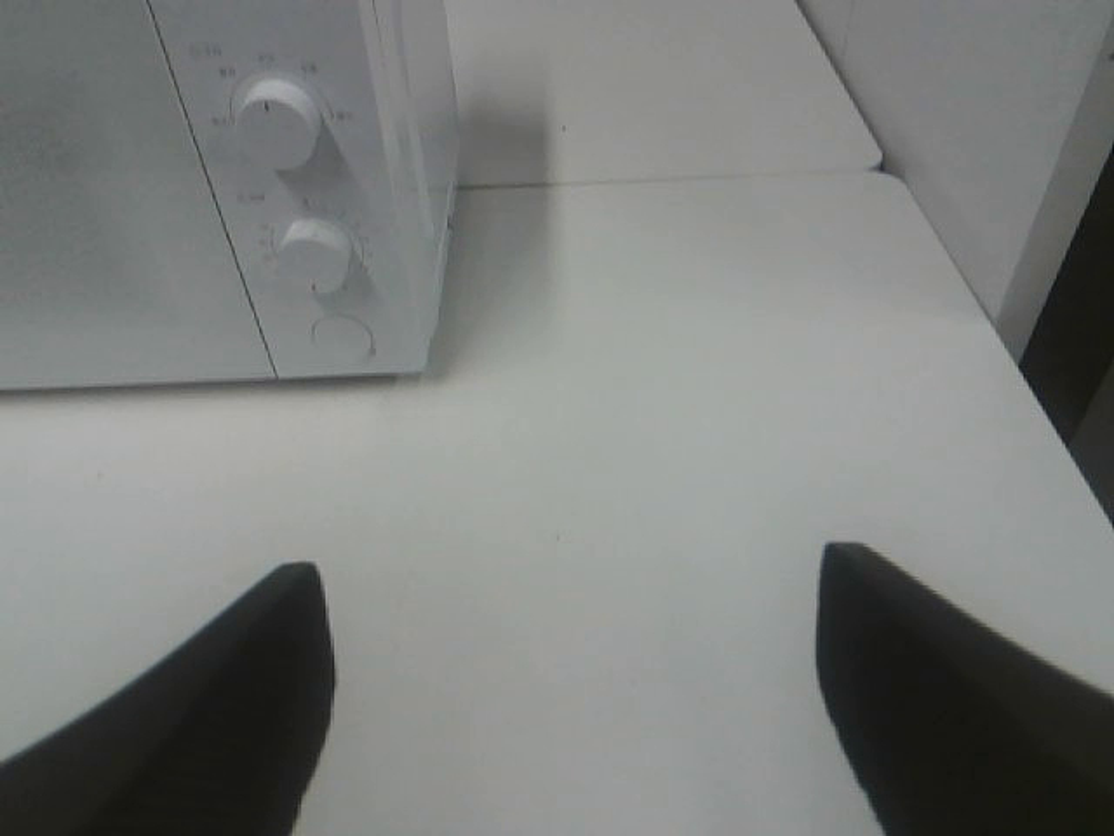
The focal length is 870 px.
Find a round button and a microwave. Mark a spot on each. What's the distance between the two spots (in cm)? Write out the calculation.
Round button: pixel (275, 114), depth ~ 39.8 cm
Microwave: pixel (230, 169), depth ~ 43.2 cm
Gap in the image plane ~ 3.7 cm
Depth gap = 43.2 - 39.8 = 3.4 cm
Straight-line distance = sqrt(gap in the image plane**2 + depth gap**2) = sqrt(3.7**2 + 3.4**2) = 5.0 cm
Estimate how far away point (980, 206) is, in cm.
57.5
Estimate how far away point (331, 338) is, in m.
0.513
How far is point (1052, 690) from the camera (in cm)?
8.2
